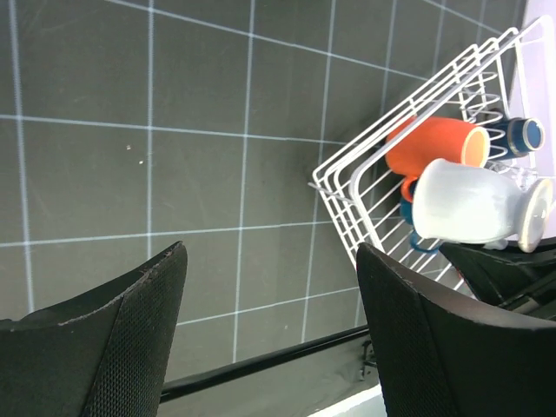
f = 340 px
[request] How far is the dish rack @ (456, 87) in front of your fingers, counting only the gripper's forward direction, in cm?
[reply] 28.6 cm
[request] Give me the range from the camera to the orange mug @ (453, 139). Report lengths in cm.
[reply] 39.2 cm
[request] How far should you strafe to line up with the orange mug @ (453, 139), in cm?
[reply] 20.7 cm to the right
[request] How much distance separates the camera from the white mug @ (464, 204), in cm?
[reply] 30.0 cm
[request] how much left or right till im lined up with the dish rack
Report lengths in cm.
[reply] 21.7 cm to the right
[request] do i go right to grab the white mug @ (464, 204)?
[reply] yes
